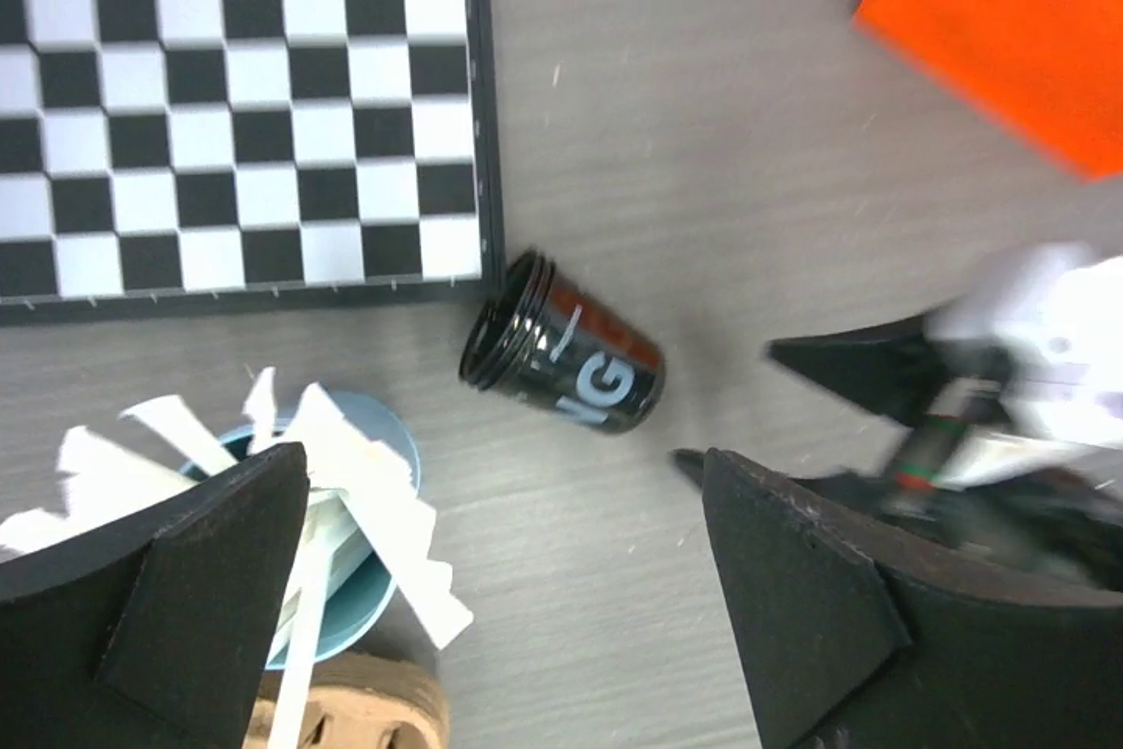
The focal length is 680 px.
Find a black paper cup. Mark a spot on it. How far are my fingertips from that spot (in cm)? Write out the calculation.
Where the fingertips would meet: at (503, 459), depth ≈ 14.9 cm
Black paper cup: at (557, 354), depth ≈ 36.4 cm
Ahead = object depth - fingertip depth = 36.4 - 14.9 = 21.5 cm
Right of the fingertips ≈ 2.6 cm
Down from the fingertips ≈ -3.1 cm
Total distance = √(ahead² + right² + down²) = √(21.5² + 2.6² + (-3.1)²) = 21.9 cm
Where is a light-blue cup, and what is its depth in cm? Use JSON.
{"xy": [361, 599], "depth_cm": 31.9}
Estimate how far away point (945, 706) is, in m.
0.067
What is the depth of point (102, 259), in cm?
39.5
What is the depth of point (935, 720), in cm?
6.9
